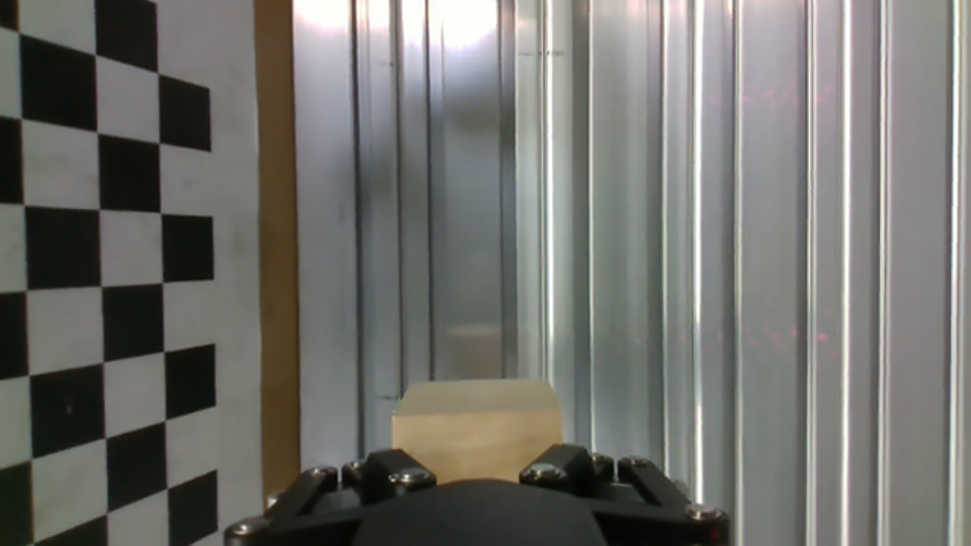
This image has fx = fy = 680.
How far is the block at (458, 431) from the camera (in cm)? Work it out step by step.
Actual size ≈ 4.4 cm
Edge pixels: (393, 433), (560, 429)
Apparent size = √((560 − 393)² + (433 − 429)²) = 167 px
Distance = focal length × actual size / apparent size = 680 × 4.4 / 167 = 17.9 cm
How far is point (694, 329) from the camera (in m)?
0.372
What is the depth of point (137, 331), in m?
0.278
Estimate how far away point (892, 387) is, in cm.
37.0
